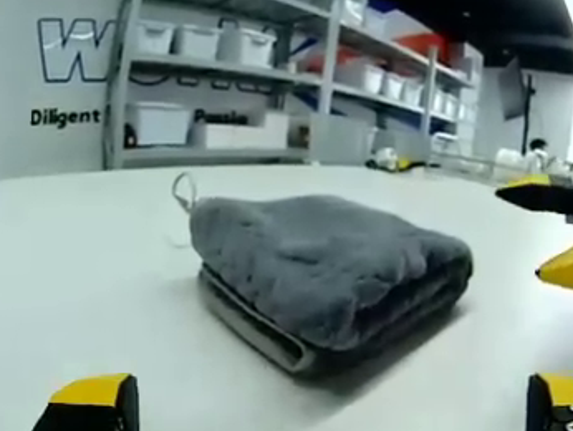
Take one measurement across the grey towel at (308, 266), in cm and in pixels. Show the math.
True size ≈ 18.8 cm
Edge pixels: (191, 230), (438, 307)
Apparent size = √((438 − 191)² + (307 − 230)²) = 259 px
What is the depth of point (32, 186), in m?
0.570
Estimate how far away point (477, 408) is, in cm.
16.3
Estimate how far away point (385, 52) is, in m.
3.341
